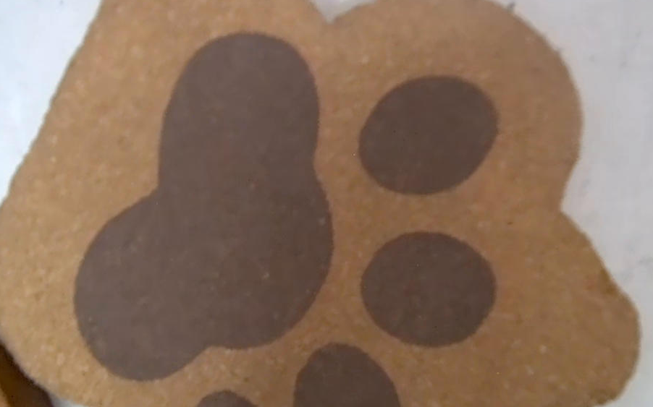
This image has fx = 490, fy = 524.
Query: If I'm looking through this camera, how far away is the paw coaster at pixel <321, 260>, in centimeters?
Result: I'd say 9.2 cm.
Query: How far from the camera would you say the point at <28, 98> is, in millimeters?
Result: Approximately 109 mm.
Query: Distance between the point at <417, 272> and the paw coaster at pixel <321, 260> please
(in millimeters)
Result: roughly 18 mm
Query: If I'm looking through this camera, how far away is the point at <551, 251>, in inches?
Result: About 3.5 in.
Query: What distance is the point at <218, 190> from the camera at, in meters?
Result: It's about 0.096 m away.
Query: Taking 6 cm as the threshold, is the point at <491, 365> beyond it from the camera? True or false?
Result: True
